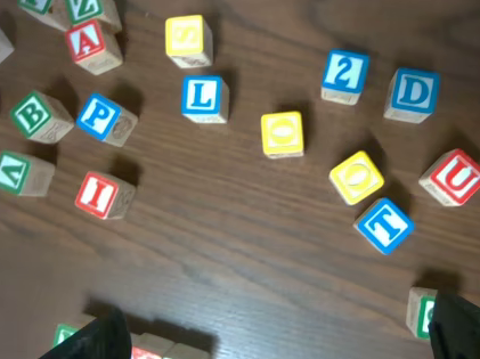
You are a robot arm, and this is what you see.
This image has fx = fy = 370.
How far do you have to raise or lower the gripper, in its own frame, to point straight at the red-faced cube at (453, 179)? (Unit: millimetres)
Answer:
down by 26mm
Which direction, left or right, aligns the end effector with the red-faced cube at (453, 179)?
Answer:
right
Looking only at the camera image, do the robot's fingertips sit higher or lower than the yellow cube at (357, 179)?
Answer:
lower
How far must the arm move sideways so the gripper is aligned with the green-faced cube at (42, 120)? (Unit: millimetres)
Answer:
left by 188mm
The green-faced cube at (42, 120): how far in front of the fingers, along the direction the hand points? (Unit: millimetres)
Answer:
about 228mm
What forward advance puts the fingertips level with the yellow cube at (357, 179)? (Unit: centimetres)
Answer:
about 17.8cm
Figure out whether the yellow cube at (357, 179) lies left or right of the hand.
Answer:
right
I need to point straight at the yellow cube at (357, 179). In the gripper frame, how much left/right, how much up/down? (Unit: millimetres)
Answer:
right by 63mm, down by 29mm
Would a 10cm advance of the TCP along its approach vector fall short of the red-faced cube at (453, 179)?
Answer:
yes
